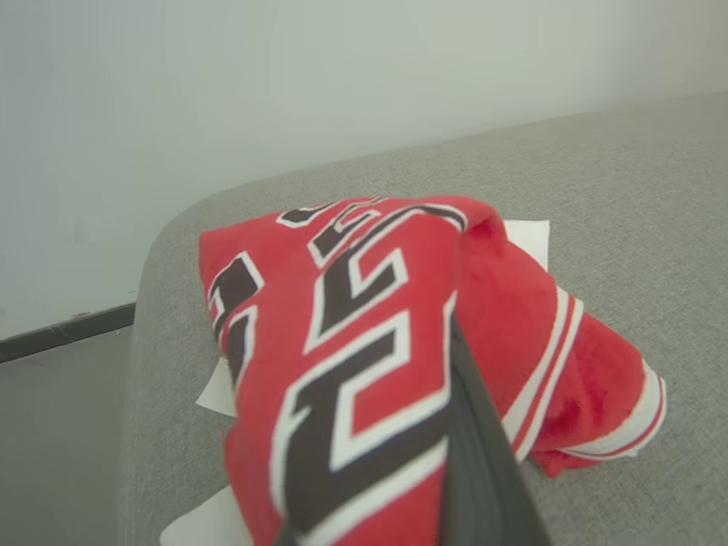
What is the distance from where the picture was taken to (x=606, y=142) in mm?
326

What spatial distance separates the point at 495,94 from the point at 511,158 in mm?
368

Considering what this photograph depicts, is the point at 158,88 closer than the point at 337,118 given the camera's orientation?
Yes

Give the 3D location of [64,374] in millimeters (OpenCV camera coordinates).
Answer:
(-515, 175, 667)

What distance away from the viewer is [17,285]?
0.596 metres

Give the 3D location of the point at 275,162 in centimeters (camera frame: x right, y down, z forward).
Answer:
(-13.2, -16.7, 59.9)

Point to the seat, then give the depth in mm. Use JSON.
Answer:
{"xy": [704, 266], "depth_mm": 206}

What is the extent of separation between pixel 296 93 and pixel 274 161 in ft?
0.341

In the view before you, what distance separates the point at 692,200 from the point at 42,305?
848 millimetres

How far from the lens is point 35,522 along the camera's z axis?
1.622 feet

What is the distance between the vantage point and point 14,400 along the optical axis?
0.639 metres

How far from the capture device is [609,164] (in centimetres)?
29.4

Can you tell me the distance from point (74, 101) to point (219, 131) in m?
0.161

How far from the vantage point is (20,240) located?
55.8 centimetres

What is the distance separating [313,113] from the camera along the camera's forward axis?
56.8 cm

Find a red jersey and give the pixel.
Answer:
(363, 334)

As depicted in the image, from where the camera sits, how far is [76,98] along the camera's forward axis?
476mm

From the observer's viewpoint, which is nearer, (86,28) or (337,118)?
(86,28)

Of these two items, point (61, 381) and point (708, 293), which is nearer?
point (708, 293)
